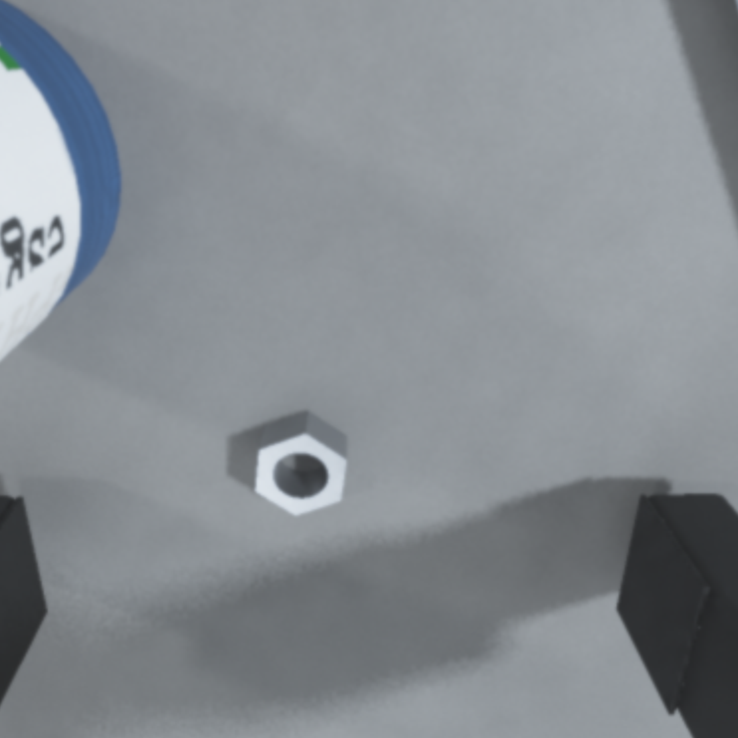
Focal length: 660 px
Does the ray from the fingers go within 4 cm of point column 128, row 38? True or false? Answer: False.
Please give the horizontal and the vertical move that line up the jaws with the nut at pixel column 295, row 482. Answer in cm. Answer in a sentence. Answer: Move 0.6 cm left and 1.0 cm up.
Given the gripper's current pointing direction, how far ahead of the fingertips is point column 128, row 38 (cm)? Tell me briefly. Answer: Approximately 0.7 cm.
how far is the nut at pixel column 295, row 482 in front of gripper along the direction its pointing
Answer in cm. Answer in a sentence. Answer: It's 0.5 cm.
